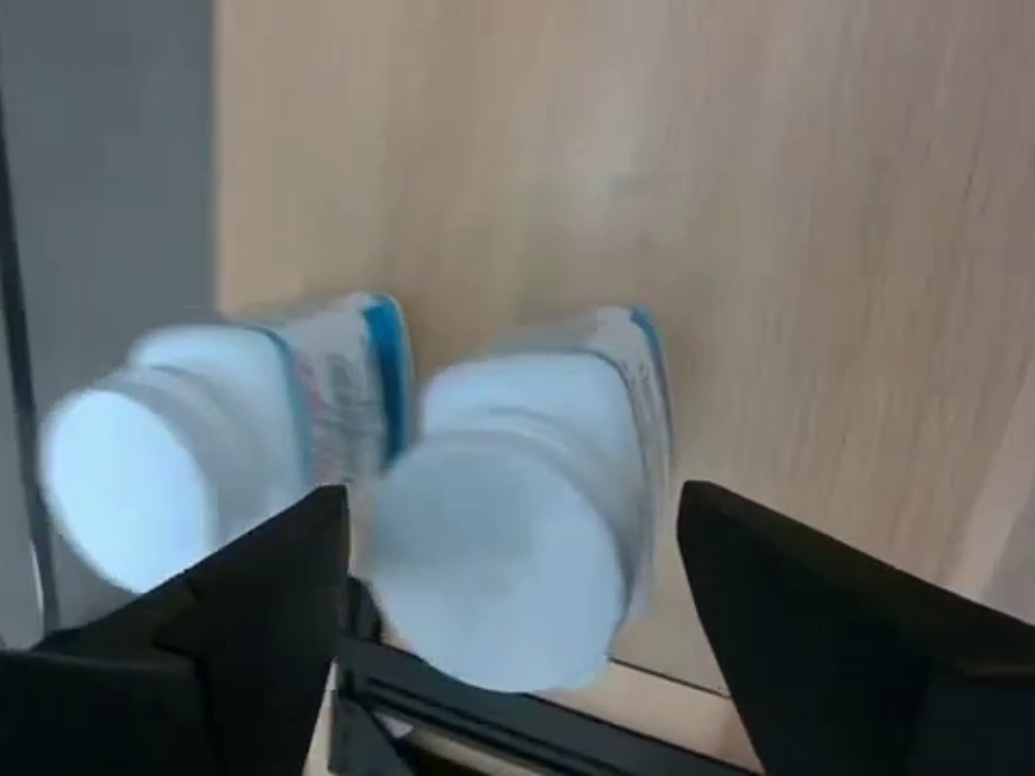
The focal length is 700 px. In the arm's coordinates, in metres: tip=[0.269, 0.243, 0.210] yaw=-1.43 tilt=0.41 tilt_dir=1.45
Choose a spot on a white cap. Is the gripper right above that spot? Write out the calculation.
White cap: pixel (464, 559)
Going straight down, the gripper lands at: (513, 517)
Gap right in the picture ≈ -0.002 m
Gap up in the picture ≈ -0.001 m
Picture right, in the arm's axes = (cos(yaw), sin(yaw)) = (cos(-1.43), sin(-1.43)) = (0.140, -0.990)
Picture up, in the arm's axes = (-sin(yaw), cos(yaw)) = (0.990, 0.140)
Move = gap right · picture right + gap up · picture up = -0.002 · (0.140, -0.990) + (-0.001) · (0.990, 0.140) = (-0.001, 0.002) m
Goal = tip + move = (0.269, 0.243) + (-0.001, 0.002) = (0.268, 0.245) m
Distance to move = √((-0.001)² + 0.002²) = 0.002 m
Lined up (within 0.02 m)? 0.002 < 0.02, so yes
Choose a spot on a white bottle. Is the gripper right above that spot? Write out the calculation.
White bottle: pixel (249, 412)
Going straight down, the gripper lands at: (513, 517)
Gap right in the picture ≈ -0.051 m
Gap up in the picture ≈ 0.011 m
Picture right, in the arm's axes = (cos(yaw), sin(yaw)) = (cos(-1.43), sin(-1.43)) = (0.140, -0.990)
Picture up, in the arm's axes = (-sin(yaw), cos(yaw)) = (0.990, 0.140)
Move = gap right · picture right + gap up · picture up = -0.051 · (0.140, -0.990) + 0.011 · (0.990, 0.140) = (0.004, 0.052) m
Goal = tip + move = (0.269, 0.243) + (0.004, 0.052) = (0.273, 0.295) m
Distance to move = √(0.004² + 0.052²) = 0.052 m
Lined up (within 0.02 m)? 0.052 ≥ 0.02, so no
